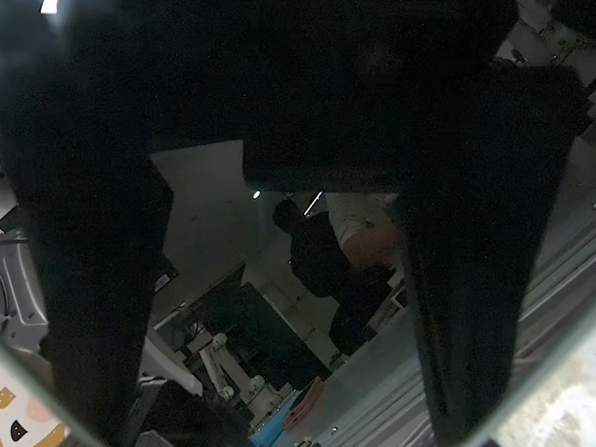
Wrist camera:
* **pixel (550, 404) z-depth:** 14.4 cm
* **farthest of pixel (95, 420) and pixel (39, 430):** pixel (39, 430)
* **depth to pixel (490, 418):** 7.8 cm
